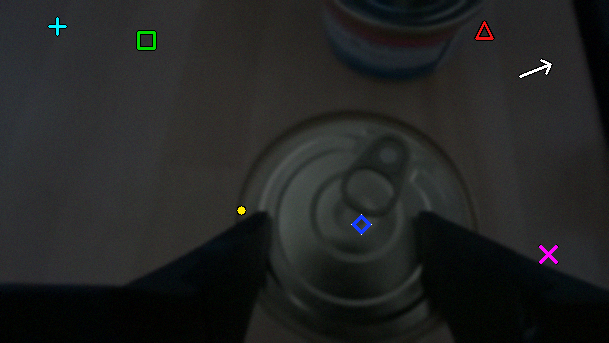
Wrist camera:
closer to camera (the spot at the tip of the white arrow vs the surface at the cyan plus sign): spot at the tip of the white arrow
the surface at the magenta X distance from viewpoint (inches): 5.1
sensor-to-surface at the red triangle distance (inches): 6.3
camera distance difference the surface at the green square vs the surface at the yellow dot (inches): 2.2
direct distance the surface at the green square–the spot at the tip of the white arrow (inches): 8.5
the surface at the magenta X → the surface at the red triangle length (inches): 4.5
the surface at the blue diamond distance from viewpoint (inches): 4.2
